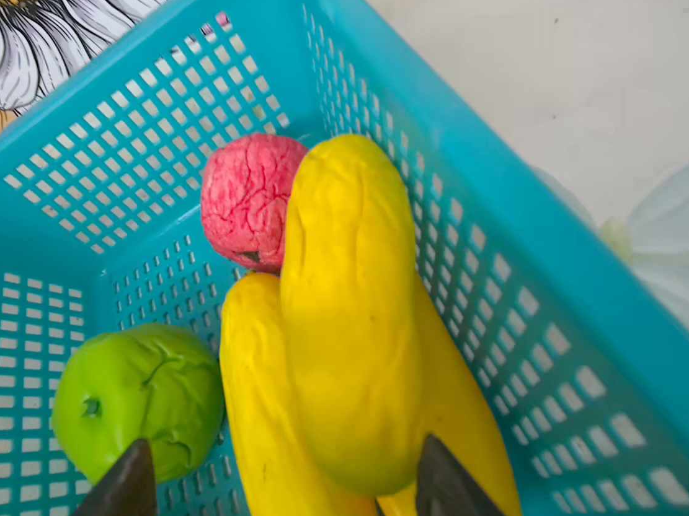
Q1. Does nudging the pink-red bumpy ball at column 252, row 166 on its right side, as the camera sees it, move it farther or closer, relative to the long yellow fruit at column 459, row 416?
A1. Farther.

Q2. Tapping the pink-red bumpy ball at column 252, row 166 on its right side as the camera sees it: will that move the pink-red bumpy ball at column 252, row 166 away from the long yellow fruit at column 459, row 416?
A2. Yes.

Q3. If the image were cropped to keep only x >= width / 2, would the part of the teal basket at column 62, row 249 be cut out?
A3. Yes.

